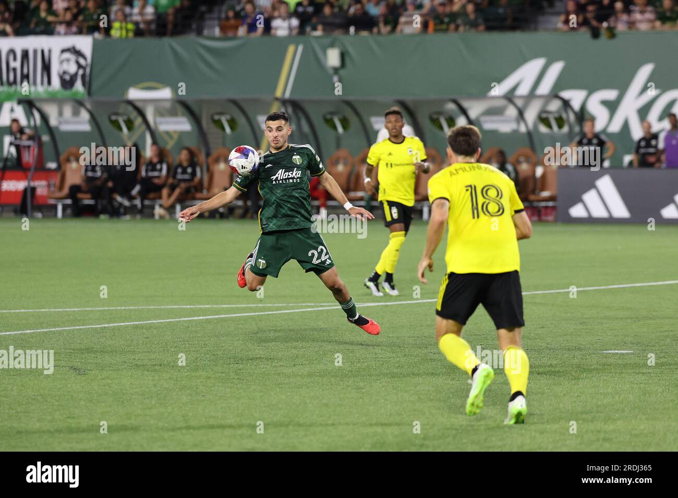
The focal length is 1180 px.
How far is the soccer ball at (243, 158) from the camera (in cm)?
1057.8
